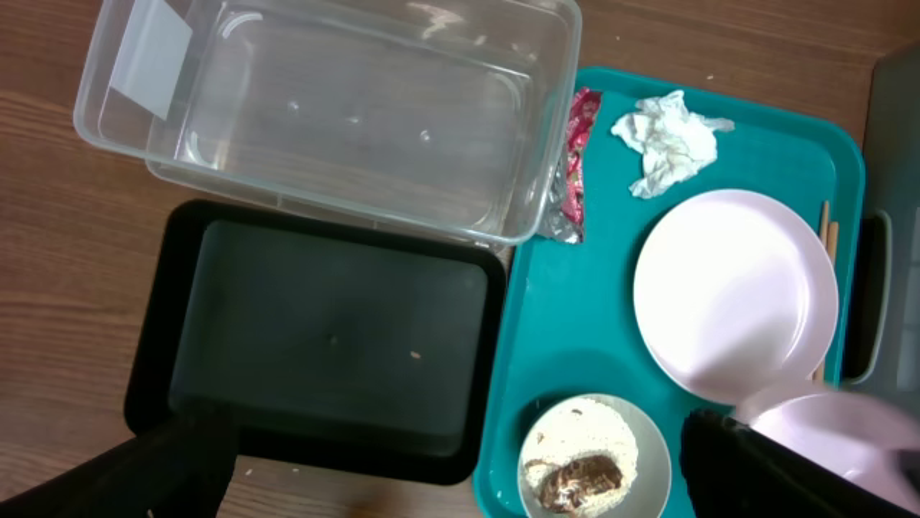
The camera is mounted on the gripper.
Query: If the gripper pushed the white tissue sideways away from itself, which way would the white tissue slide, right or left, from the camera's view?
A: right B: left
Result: A
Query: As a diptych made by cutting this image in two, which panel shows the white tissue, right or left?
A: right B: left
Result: A
